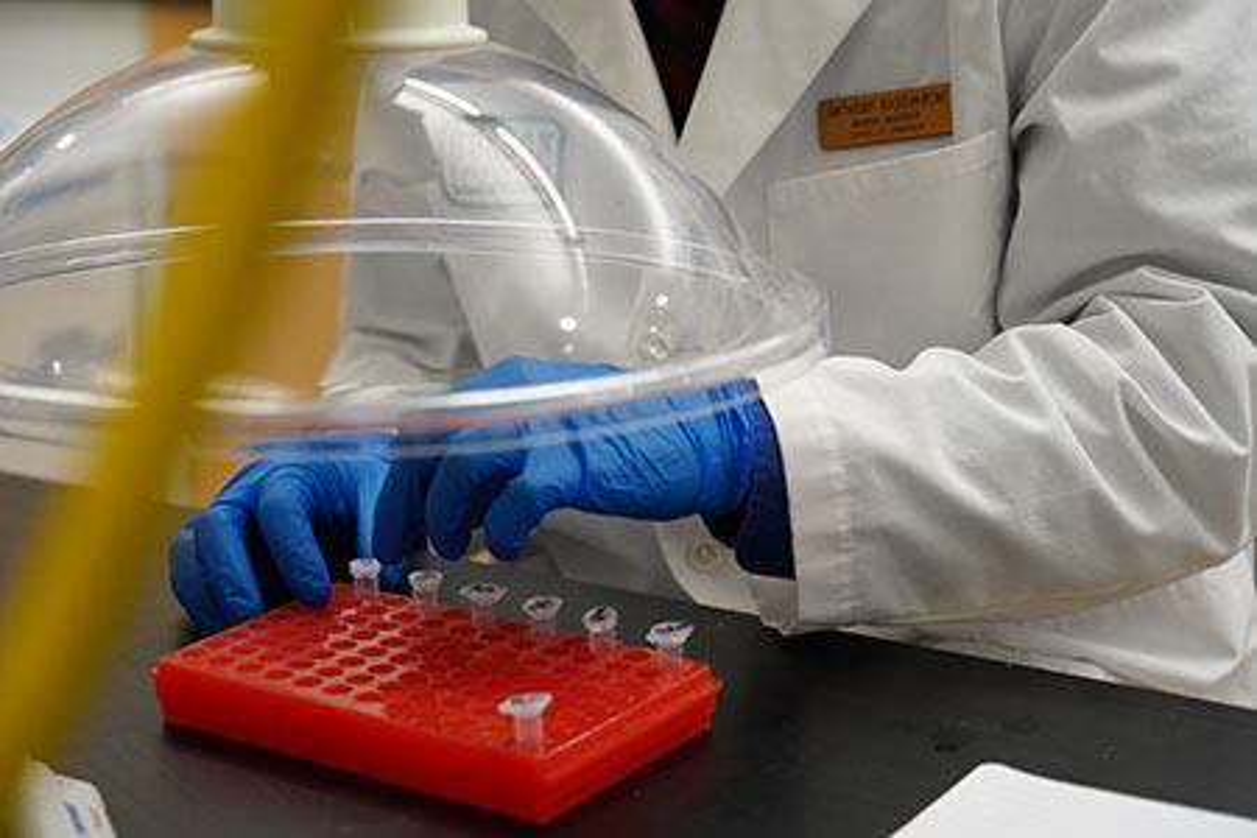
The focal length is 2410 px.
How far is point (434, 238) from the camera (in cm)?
81.5
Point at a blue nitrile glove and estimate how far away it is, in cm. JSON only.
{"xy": [571, 467], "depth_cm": 99.0}
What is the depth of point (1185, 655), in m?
1.17
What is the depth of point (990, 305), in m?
1.21
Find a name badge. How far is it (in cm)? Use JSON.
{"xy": [886, 115], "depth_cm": 121.7}
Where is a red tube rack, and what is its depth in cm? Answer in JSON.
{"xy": [437, 702], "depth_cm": 91.8}
